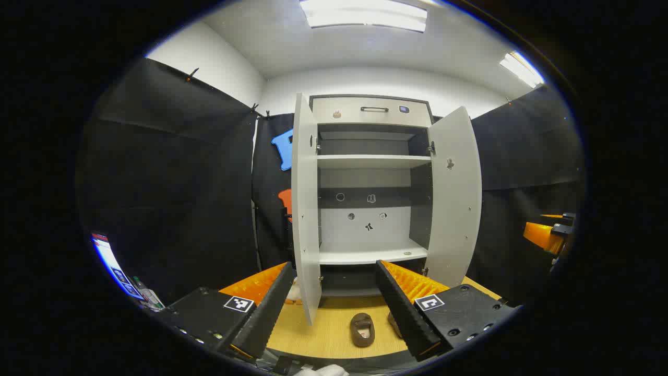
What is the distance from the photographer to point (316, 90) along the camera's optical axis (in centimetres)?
136.7

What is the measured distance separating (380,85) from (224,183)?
172.1 centimetres

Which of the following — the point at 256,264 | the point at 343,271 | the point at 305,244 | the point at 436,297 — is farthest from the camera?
the point at 256,264

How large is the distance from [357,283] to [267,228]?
2.381 feet

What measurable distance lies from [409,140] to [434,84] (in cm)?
138.7

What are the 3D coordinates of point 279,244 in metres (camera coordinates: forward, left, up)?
(1.072, 0.389, -0.441)

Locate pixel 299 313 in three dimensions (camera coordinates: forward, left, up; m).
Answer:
(0.550, 0.162, -0.644)

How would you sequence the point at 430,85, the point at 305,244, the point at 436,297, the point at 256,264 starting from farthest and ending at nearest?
the point at 430,85 → the point at 256,264 → the point at 305,244 → the point at 436,297

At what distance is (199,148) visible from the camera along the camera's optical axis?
2.084 ft

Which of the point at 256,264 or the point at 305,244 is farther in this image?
the point at 256,264

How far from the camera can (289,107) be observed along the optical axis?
1354 millimetres

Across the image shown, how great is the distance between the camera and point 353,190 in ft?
2.850

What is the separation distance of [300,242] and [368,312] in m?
0.584

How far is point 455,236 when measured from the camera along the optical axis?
43.1 cm

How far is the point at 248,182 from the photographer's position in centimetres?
103.8

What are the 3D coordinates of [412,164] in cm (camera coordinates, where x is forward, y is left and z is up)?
(69.5, -35.5, 13.0)

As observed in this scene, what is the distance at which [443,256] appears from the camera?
47.1 centimetres

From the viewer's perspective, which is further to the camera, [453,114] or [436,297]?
[453,114]

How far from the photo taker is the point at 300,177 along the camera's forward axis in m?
0.366

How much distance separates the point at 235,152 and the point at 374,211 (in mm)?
934

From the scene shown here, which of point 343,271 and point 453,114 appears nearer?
point 453,114

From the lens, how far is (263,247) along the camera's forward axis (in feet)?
3.496

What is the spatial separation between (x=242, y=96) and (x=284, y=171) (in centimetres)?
94.4
